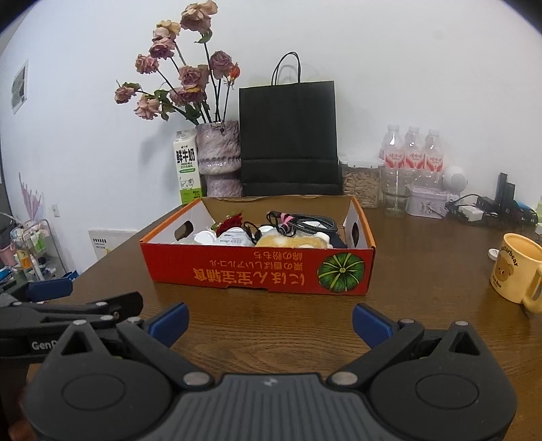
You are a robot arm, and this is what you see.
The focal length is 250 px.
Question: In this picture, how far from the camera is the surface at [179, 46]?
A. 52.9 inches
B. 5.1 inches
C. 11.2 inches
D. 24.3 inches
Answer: D.

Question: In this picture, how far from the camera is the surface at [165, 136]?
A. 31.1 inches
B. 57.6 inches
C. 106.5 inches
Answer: A.

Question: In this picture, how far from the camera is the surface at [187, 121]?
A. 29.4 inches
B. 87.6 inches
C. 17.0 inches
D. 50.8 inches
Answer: A.

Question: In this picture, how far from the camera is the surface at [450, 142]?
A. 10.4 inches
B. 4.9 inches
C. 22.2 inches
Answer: C.

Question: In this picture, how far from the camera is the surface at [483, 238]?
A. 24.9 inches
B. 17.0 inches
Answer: B.

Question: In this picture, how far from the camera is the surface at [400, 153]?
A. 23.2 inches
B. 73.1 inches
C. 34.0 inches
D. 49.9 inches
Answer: A.

